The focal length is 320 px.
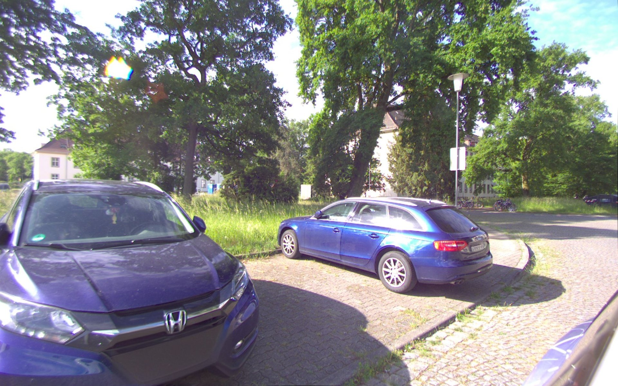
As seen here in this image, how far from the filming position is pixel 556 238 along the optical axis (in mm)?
11277

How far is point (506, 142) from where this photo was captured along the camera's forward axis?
45597mm

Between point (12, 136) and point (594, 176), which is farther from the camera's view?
point (594, 176)

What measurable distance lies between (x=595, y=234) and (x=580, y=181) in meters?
54.9

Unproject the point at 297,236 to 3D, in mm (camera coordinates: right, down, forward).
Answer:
(-167, 1004, 7050)

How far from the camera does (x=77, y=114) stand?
43.5 m

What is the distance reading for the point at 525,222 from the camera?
702 inches

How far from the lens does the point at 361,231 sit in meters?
5.66

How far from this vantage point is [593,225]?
1588 centimetres

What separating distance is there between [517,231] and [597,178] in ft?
172

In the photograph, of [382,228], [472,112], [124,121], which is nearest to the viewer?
[382,228]

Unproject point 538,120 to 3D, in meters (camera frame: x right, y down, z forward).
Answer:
(31.75, -8.98, 43.48)

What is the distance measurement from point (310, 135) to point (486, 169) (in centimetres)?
3195

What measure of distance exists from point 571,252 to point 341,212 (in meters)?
6.76

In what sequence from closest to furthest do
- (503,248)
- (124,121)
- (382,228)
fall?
(382,228) → (503,248) → (124,121)

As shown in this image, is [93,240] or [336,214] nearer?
[93,240]

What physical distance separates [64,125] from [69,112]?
344cm

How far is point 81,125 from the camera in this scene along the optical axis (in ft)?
134

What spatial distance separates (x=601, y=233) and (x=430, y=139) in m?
9.42

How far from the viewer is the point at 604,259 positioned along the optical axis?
762 cm

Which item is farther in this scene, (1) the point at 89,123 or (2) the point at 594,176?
(2) the point at 594,176

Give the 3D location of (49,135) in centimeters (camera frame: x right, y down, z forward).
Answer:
(-3260, -666, 4084)

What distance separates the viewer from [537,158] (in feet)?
160
